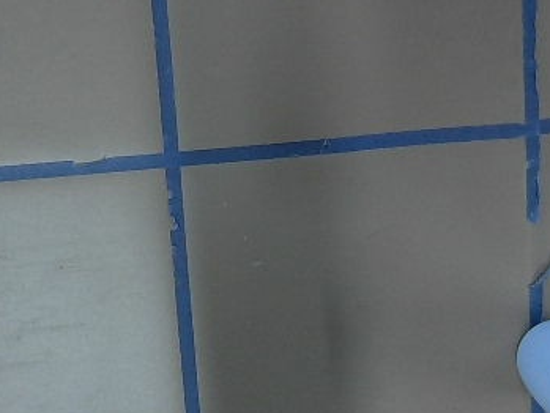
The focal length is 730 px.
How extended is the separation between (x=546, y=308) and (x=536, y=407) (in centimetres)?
7.1

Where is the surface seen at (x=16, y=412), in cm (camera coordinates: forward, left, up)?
(47.7, 17.4, -13.9)

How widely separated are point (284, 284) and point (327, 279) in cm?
2.9

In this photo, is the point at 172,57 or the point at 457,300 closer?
the point at 172,57

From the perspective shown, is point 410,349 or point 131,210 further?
point 410,349

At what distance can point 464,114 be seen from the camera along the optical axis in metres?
0.50

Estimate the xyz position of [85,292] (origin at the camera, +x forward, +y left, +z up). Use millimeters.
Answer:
(477, 126, -57)

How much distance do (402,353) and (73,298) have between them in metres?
0.23

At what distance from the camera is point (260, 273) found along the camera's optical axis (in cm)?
49.3

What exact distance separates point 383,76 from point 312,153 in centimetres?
6.8

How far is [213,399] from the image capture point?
496 millimetres

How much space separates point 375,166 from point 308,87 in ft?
0.23

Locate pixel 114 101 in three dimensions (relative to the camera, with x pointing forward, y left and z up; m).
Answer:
(0.468, 0.104, 0.068)

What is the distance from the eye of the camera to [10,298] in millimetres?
470

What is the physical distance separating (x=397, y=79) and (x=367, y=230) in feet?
0.33

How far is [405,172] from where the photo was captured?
50.1 centimetres

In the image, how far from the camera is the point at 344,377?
50.8 cm

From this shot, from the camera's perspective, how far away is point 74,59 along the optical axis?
0.46 metres

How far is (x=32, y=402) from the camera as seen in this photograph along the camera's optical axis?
1.569 feet

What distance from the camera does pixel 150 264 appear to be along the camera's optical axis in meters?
0.48

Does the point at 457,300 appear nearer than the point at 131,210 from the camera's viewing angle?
No
